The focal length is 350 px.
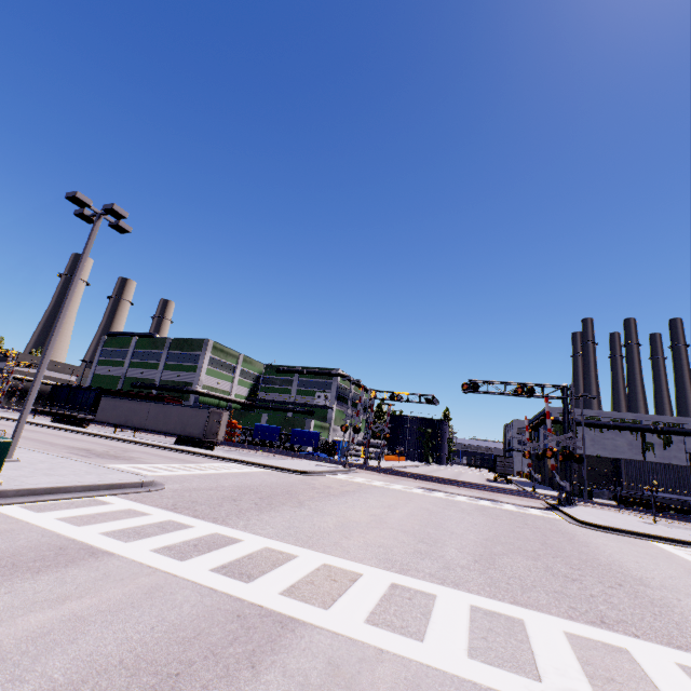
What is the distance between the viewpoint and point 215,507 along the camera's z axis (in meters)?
10.4

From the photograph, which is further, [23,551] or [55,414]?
[55,414]

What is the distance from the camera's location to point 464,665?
4.23m

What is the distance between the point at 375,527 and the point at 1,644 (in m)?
8.99

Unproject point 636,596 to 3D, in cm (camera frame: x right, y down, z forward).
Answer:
(651, 562, 773)

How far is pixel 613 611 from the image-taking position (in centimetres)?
665

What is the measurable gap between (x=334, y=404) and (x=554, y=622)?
56.1 m

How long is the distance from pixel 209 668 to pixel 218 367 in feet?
187

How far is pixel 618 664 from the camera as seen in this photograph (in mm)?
4750

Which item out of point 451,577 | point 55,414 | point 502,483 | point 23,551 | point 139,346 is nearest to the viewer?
point 23,551

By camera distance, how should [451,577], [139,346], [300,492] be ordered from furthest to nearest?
[139,346] > [300,492] > [451,577]

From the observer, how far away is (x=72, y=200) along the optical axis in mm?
13625

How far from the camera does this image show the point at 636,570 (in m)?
10.1

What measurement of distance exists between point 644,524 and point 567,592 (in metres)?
18.2

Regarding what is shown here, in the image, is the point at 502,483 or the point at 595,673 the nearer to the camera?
the point at 595,673

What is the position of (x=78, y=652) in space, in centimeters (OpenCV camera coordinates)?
(-272, 313, 352)

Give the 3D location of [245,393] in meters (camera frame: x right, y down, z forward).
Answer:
(-18.43, 8.87, 63.75)

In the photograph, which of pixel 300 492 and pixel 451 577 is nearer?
pixel 451 577

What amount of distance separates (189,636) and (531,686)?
4.02m

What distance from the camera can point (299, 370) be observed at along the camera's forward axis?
210ft

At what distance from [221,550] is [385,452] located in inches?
2691

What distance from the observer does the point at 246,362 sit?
209 ft

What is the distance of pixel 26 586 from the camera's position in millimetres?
4605
